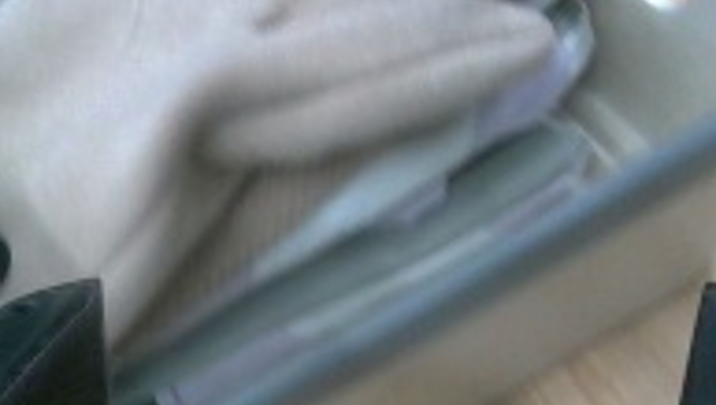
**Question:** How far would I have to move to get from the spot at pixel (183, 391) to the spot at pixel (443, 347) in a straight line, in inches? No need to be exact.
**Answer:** 3

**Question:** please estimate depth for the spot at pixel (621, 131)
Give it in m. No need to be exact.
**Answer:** 0.26

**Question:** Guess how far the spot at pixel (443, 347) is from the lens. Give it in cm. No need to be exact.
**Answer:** 18

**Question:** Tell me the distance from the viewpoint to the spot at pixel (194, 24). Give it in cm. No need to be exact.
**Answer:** 20

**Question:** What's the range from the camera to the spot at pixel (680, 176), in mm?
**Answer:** 165

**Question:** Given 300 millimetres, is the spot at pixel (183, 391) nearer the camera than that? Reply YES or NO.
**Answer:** YES.

